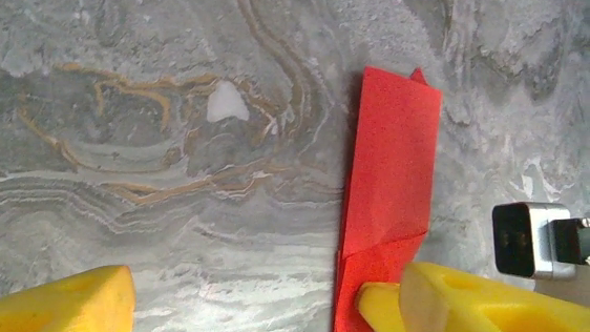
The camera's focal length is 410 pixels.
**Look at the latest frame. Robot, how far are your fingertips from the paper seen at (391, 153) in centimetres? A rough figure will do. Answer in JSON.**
{"value_cm": 18}

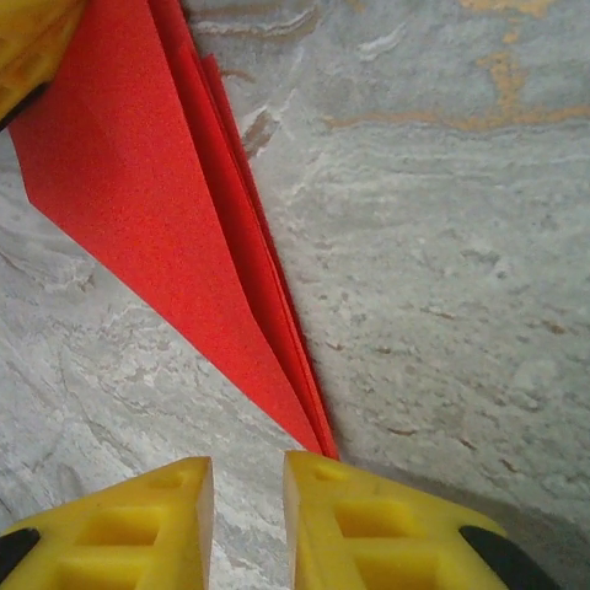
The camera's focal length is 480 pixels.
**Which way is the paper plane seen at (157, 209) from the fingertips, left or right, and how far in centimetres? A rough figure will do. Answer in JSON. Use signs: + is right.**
{"right_cm": -2}

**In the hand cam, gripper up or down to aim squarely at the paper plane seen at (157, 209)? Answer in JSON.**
{"value": "up"}

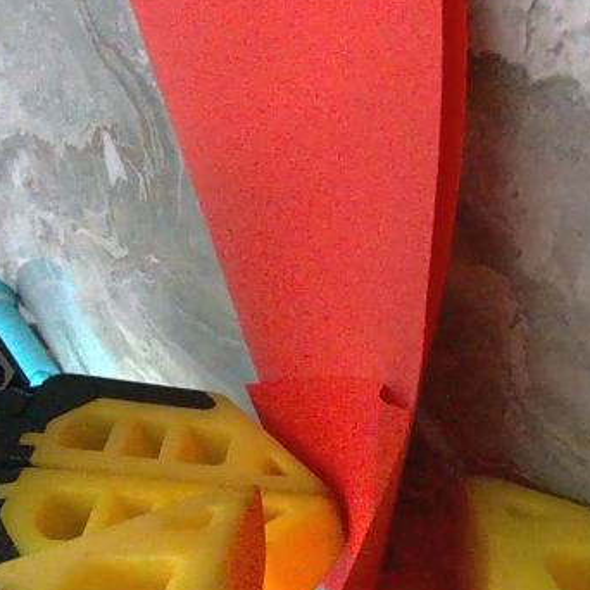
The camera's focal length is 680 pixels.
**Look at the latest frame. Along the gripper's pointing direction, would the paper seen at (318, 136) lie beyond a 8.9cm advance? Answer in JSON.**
{"value": false}

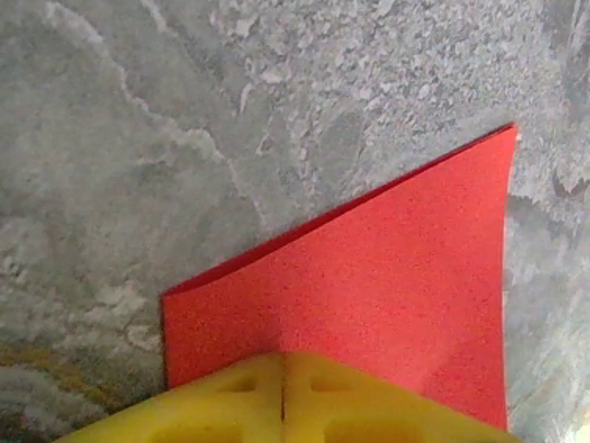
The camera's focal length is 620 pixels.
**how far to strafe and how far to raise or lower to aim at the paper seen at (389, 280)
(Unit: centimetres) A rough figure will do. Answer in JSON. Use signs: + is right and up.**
{"right_cm": 2, "up_cm": 0}

